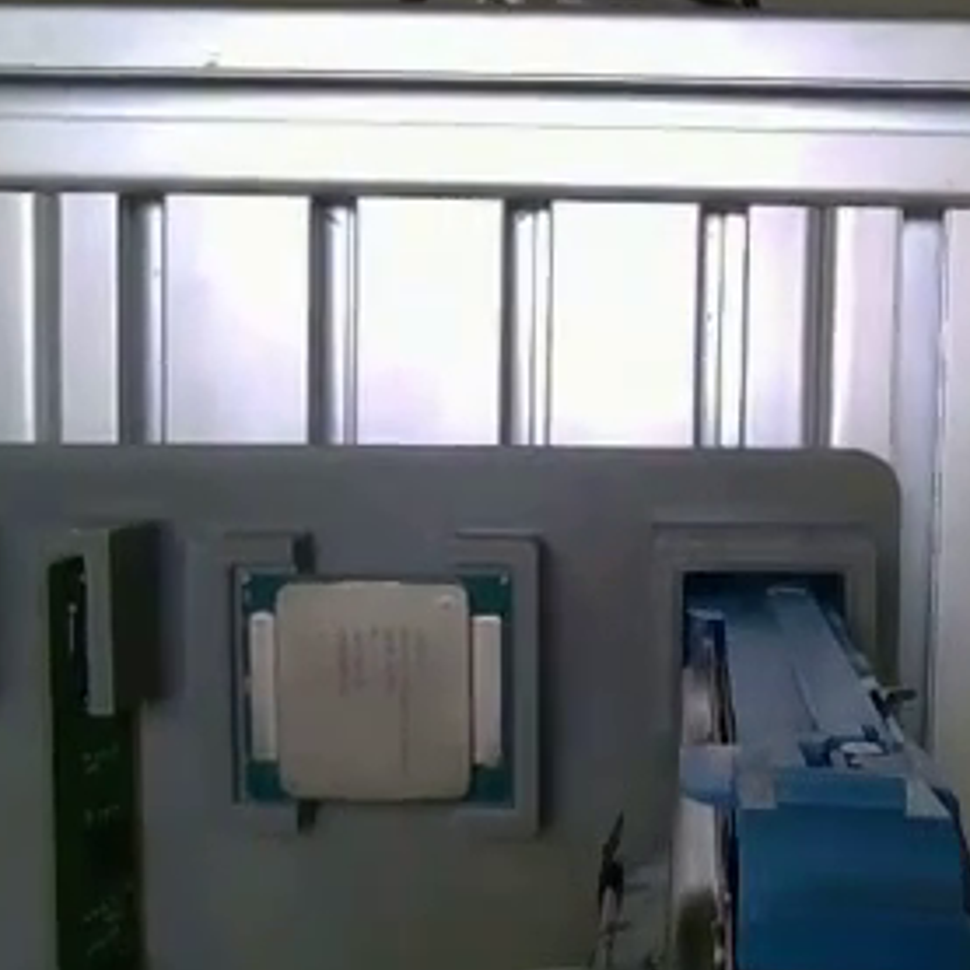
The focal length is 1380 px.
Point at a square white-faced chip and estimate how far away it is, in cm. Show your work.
Pixel: (372, 656)
Edge pixels: (374, 583), (374, 800)
Apparent size = 800 - 583 = 217 px
True size ≈ 4.2 cm
Distance = focal length * true size / apparent size = 1380 * 4.2 / 217 = 26.7 cm
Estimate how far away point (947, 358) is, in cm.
27.8
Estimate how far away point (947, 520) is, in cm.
28.0
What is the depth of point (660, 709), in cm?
27.2
